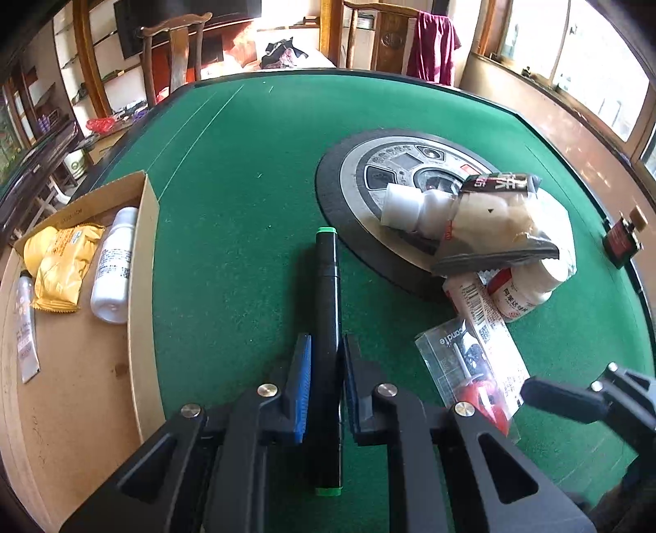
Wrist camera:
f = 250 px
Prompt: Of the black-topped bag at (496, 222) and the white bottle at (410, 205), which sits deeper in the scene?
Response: the white bottle

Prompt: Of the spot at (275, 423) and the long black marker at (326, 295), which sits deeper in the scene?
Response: the long black marker at (326, 295)

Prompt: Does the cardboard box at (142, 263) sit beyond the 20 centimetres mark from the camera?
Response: no

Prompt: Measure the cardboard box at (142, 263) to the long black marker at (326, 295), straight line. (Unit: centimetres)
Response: 11.4 centimetres

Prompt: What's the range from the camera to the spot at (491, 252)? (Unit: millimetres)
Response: 110 millimetres

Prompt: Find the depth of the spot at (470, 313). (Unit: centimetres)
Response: 12.2 centimetres

